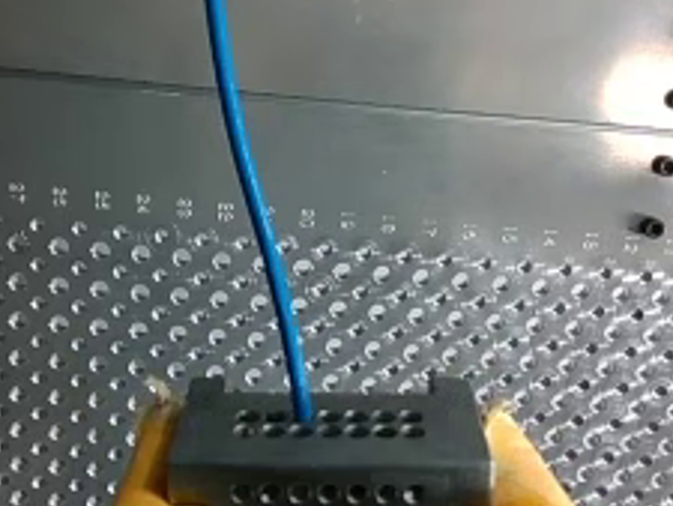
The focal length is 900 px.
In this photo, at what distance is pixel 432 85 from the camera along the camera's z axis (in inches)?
16.80

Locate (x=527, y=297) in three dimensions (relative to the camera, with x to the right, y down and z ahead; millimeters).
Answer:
(96, 23, 453)

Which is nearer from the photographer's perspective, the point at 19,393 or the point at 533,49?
the point at 533,49

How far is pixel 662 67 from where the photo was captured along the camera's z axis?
42.8cm

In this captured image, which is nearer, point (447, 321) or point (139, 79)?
point (139, 79)

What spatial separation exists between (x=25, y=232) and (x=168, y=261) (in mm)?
70

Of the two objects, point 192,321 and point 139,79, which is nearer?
point 139,79

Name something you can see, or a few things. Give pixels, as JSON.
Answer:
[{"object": "grey connector", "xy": [330, 480]}]

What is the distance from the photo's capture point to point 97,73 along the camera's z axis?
1.380 ft

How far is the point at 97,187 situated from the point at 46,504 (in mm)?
177

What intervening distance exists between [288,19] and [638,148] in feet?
0.575

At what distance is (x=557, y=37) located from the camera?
42.3 cm

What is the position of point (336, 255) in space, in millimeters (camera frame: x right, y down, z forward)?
(0, 2, 445)

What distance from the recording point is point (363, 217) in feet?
1.446

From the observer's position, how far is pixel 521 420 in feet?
1.543

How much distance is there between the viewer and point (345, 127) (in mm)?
430

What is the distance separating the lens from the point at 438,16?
1.376 ft

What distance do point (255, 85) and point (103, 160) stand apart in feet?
0.266
